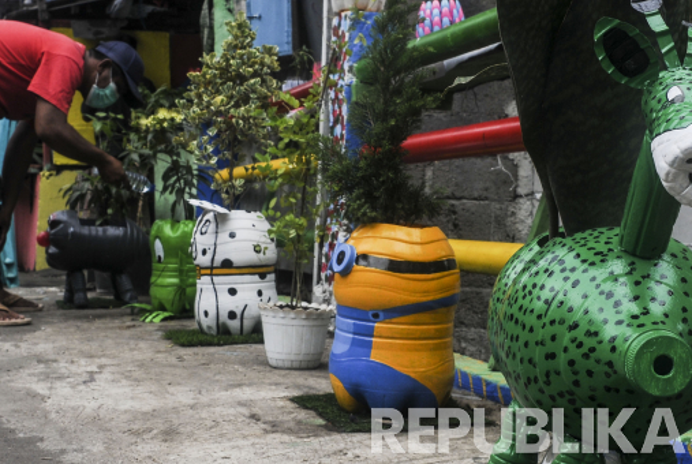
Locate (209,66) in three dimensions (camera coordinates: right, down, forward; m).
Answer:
(-0.74, -0.90, 4.68)

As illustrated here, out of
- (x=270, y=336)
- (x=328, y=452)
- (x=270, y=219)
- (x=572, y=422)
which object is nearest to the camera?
(x=572, y=422)

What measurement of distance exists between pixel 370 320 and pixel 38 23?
24.3 feet

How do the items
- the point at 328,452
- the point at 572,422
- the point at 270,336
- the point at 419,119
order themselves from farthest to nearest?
the point at 270,336
the point at 419,119
the point at 328,452
the point at 572,422

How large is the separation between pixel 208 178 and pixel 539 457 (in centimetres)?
447

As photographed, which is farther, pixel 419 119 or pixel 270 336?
pixel 270 336

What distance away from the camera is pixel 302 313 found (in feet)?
11.7

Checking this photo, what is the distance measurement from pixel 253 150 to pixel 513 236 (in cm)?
201

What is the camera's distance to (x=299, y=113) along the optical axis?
401cm

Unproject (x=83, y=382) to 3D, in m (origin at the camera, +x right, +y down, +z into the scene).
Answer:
(-1.00, 0.57, 3.23)

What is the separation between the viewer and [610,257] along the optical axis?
151cm

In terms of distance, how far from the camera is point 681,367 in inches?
55.1

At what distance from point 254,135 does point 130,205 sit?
1.59 m

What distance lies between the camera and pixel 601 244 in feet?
5.09

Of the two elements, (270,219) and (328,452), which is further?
(270,219)

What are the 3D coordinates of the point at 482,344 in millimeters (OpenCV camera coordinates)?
(639, 530, 4106)

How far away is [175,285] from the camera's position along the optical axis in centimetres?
512

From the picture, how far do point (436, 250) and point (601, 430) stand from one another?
1.31 meters

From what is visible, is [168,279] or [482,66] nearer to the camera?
[482,66]

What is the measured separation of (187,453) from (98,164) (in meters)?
2.92

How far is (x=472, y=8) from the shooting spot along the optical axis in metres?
5.36

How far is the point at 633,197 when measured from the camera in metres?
1.47

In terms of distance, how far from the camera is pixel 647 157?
4.72ft
